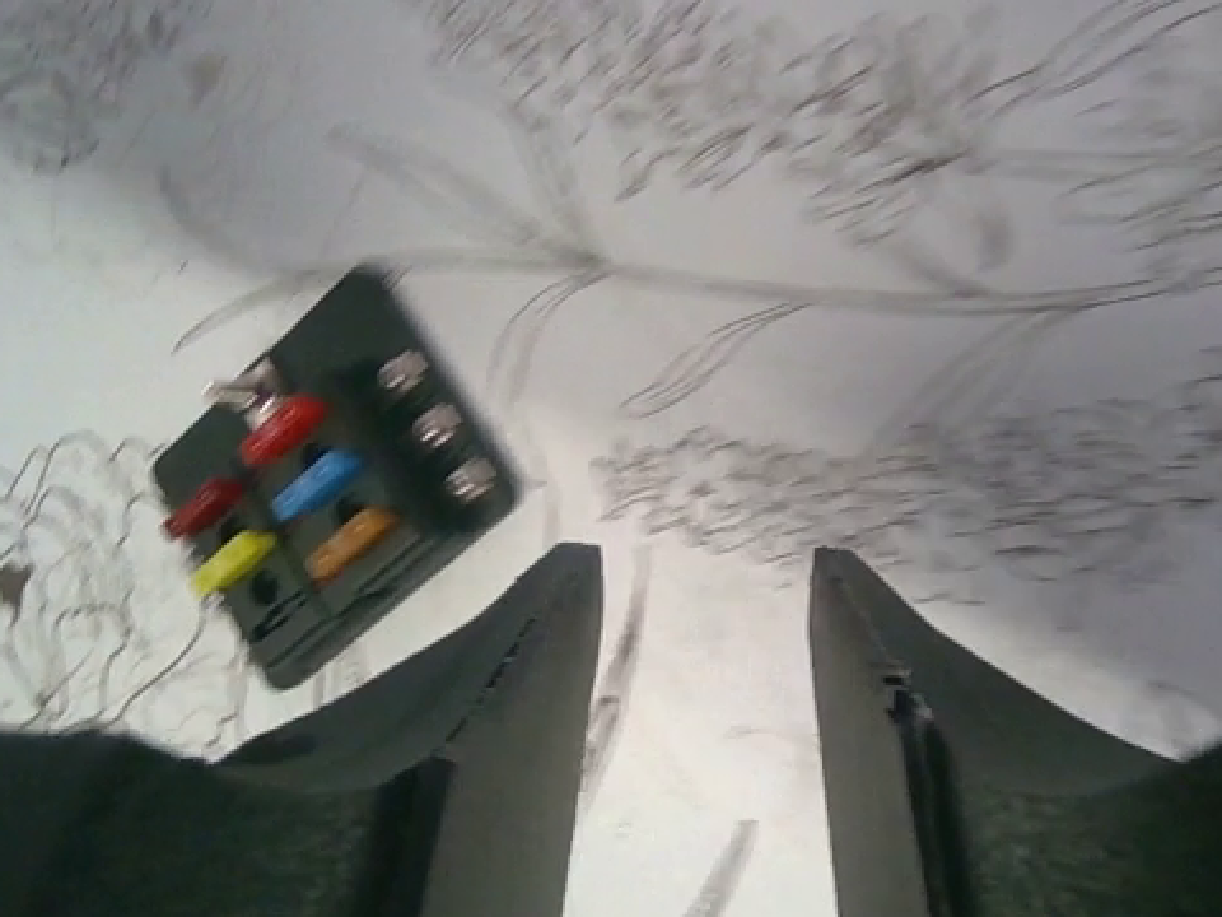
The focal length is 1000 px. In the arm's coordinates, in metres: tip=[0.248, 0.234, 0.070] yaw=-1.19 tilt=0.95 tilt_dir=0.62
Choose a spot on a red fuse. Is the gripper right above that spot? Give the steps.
Red fuse: pixel (299, 416)
Going straight down, the gripper lands at: (790, 543)
Gap right in the image ≈ -0.103 m
Gap up in the image ≈ 0.027 m
Image right, in the arm's axes = (cos(yaw), sin(yaw)) = (cos(-1.19), sin(-1.19)) = (0.372, -0.928)
Image up, in the arm's axes = (-sin(yaw), cos(yaw)) = (0.928, 0.372)
Move = gap right × image right + gap up × image up = -0.103 × (0.372, -0.928) + 0.027 × (0.928, 0.372) = (-0.013, 0.106) m
Goal = tip + move = (0.248, 0.234) + (-0.013, 0.106) = (0.235, 0.340) m
Distance to move = √((-0.013)² + 0.106²) = 0.107 m
Lined up (within 0.02 m)? 0.107 ≥ 0.02, so no
